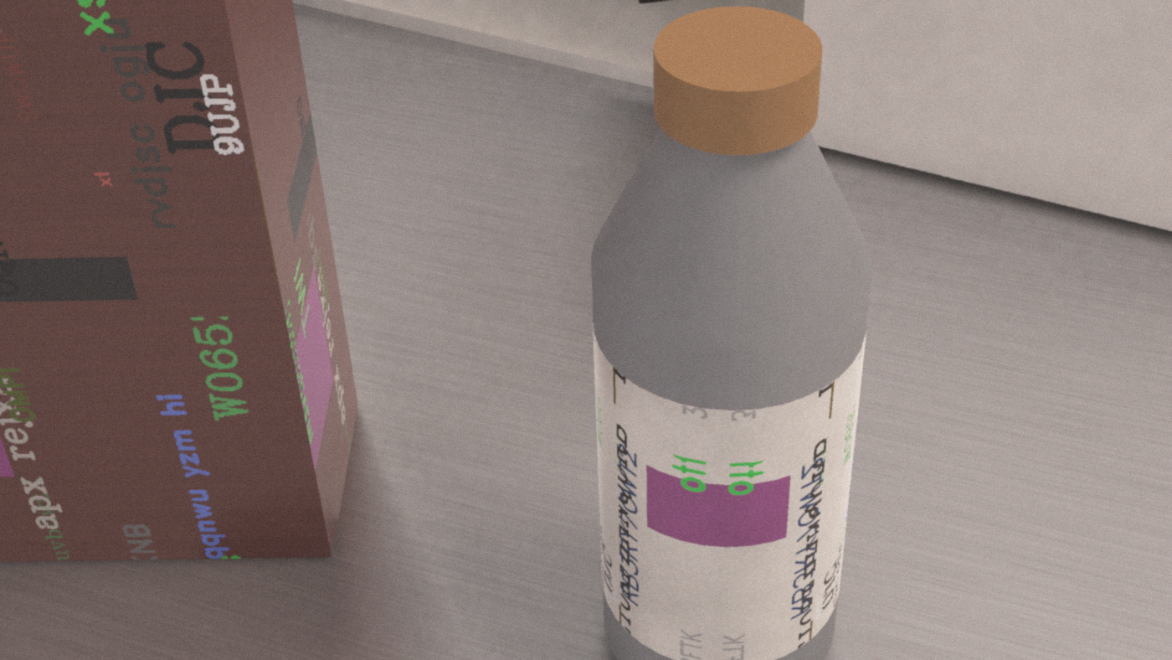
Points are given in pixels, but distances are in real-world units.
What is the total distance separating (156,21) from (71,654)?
0.160m

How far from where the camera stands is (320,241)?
1.300 feet

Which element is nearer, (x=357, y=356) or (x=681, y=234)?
(x=681, y=234)

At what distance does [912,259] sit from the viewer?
1.612 ft

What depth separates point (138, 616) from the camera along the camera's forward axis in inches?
15.43

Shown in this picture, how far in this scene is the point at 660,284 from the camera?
0.299 meters

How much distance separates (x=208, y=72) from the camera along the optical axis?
315mm

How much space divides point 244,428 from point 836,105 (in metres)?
0.238

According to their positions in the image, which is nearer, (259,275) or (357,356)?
(259,275)

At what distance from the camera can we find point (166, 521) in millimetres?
396

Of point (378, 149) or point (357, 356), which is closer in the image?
point (357, 356)

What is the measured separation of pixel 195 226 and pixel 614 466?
101 millimetres

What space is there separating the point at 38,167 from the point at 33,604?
123mm

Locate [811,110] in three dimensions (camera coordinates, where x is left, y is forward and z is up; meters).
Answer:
(-0.040, 0.287, 0.039)

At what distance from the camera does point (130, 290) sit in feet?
1.148

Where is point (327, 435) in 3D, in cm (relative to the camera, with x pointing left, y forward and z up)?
(6.4, 40.2, -2.6)

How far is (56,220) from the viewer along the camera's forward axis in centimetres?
33.8
